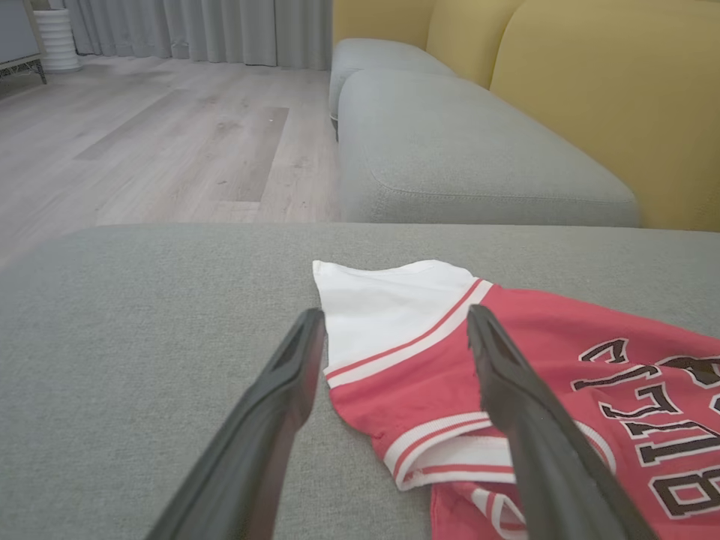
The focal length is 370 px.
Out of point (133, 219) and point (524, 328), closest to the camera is point (524, 328).
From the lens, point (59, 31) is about 2.539 m away.
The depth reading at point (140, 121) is 1.868 m.
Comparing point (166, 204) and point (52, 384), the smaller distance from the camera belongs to point (52, 384).
